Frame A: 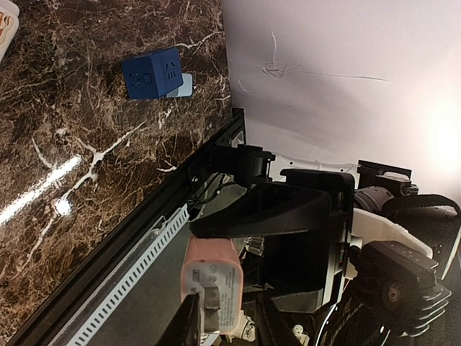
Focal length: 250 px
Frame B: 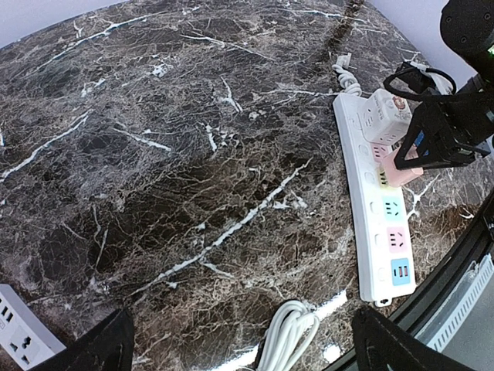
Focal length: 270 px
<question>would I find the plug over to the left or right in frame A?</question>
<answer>Left</answer>
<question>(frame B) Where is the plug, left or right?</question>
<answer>Right</answer>
